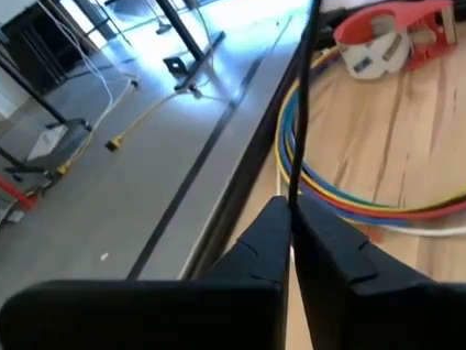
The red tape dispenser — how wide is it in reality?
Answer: Around 8.2 cm across.
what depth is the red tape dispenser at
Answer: Depth: 40.2 cm.
